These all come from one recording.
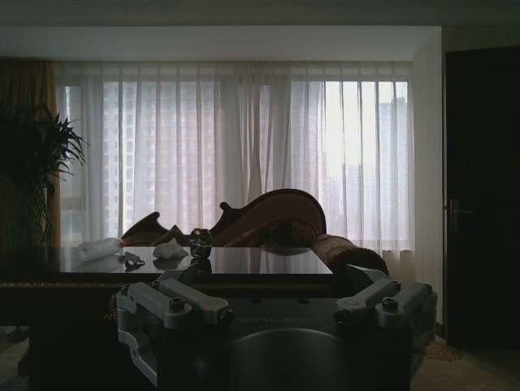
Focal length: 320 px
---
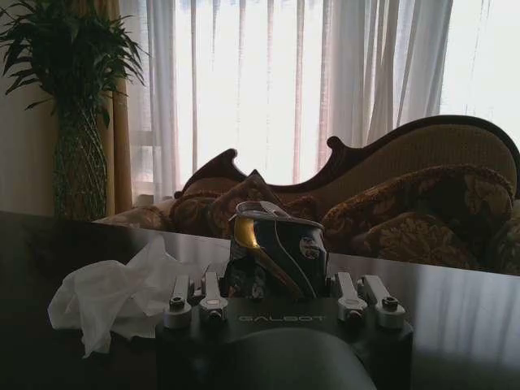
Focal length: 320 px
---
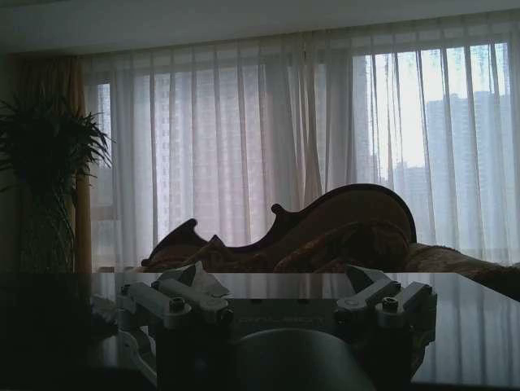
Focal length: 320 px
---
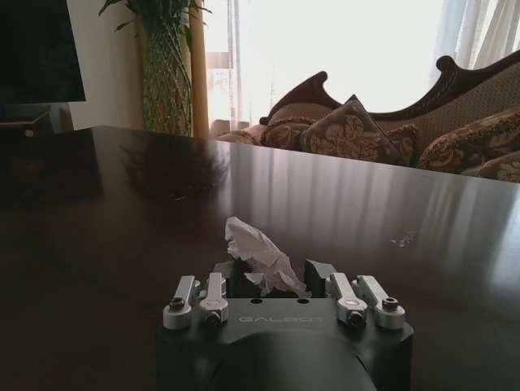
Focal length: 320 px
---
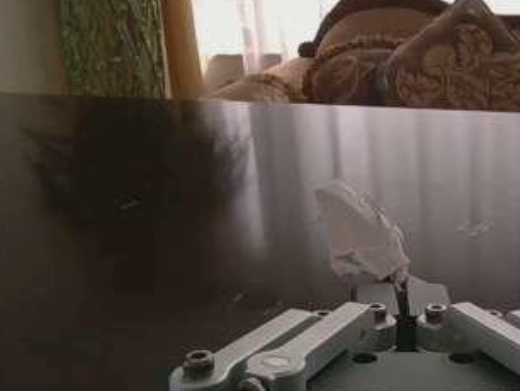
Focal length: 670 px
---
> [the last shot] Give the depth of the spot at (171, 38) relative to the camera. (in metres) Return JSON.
{"result_m": 2.76}
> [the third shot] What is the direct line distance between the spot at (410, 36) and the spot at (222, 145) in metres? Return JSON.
{"result_m": 1.71}
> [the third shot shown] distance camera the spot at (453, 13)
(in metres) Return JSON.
{"result_m": 2.23}
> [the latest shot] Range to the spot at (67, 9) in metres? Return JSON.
{"result_m": 2.10}
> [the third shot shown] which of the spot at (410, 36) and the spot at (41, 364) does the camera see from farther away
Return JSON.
{"result": "spot at (410, 36)"}
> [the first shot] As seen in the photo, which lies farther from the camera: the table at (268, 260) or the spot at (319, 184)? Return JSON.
{"result": "spot at (319, 184)"}
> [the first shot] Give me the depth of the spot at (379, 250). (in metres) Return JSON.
{"result_m": 3.08}
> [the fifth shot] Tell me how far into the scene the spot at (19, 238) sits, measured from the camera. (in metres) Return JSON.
{"result_m": 0.41}
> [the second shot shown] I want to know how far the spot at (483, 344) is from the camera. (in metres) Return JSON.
{"result_m": 0.22}
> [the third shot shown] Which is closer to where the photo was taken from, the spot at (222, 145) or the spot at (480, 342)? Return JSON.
{"result": "spot at (480, 342)"}
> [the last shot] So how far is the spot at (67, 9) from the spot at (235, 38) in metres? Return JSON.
{"result_m": 0.84}
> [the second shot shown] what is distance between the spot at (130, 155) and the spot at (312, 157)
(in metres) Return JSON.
{"result_m": 1.47}
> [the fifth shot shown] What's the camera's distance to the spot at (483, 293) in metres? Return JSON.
{"result_m": 0.29}
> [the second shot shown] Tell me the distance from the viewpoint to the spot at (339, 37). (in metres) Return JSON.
{"result_m": 2.01}
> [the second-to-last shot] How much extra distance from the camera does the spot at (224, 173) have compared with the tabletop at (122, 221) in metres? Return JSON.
{"result_m": 0.13}
